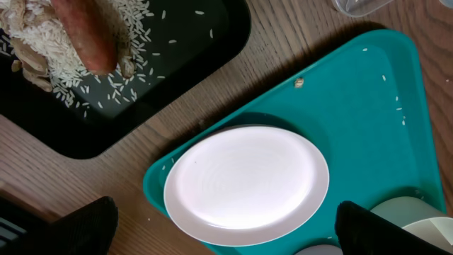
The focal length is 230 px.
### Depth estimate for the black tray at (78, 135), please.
21 cm

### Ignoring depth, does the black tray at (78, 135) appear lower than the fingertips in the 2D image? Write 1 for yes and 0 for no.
0

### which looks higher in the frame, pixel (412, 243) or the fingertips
the fingertips

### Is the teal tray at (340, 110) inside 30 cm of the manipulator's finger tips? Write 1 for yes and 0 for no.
1

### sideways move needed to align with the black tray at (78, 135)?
13 cm left

